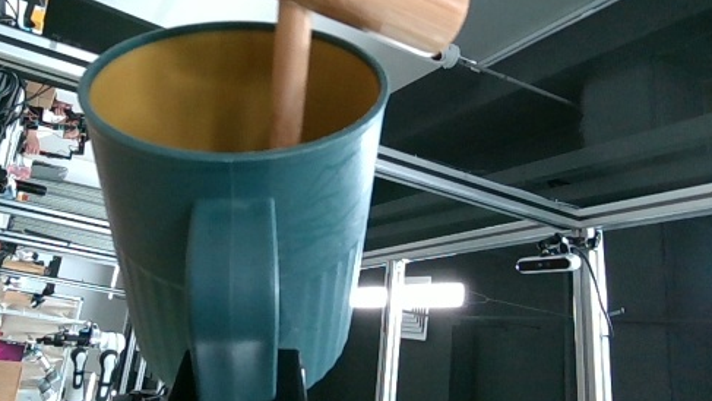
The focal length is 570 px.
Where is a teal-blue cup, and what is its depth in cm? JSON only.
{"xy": [239, 236], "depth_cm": 11.3}
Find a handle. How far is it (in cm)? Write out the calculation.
Pixel: (233, 283)
Edge pixels: (190, 335), (277, 335)
Apparent size = 277 - 190 = 87 px
Real size ≈ 1.7 cm
Depth = focal length * real size / apparent size = 570 * 1.7 / 87 = 11.1 cm
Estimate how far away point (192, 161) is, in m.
0.115
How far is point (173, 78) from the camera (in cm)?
17.6
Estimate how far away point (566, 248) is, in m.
1.101
